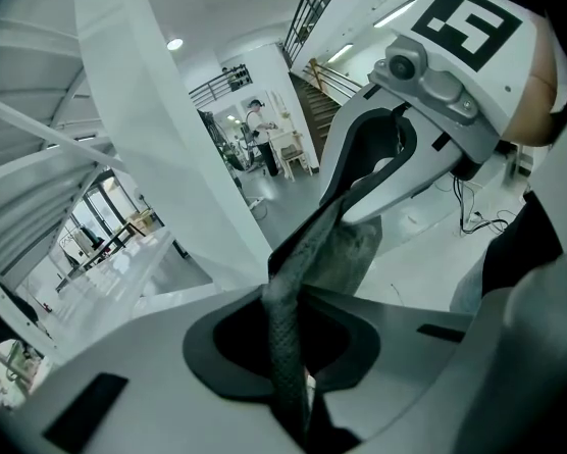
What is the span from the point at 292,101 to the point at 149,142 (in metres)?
2.470

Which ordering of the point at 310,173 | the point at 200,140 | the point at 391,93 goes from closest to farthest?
the point at 391,93 → the point at 200,140 → the point at 310,173

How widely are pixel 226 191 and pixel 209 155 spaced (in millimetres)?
139

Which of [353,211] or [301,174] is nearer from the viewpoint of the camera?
[353,211]

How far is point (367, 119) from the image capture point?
9.9 cm

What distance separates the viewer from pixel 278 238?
1.473 m

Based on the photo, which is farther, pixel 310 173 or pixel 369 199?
pixel 310 173

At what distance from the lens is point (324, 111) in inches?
124.87

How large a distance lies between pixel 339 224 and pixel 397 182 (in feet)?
0.172

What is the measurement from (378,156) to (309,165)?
2.597m

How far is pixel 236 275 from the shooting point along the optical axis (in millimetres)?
590

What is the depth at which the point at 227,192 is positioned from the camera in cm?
51.7

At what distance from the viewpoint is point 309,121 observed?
213.2 centimetres

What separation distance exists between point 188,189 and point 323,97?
4964 millimetres

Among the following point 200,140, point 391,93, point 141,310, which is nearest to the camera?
point 391,93

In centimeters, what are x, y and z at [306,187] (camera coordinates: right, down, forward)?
(33.6, -57.2, 217.1)

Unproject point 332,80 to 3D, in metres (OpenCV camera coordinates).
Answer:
(1.373, -3.772, 2.926)

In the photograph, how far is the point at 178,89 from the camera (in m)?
0.325

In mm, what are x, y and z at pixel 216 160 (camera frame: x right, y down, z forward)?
(-245, -242, 503)

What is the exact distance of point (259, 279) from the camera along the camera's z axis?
0.617m

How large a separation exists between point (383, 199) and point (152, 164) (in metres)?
0.512

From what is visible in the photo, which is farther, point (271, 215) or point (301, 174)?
point (301, 174)

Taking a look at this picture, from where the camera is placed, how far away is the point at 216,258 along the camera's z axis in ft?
1.732
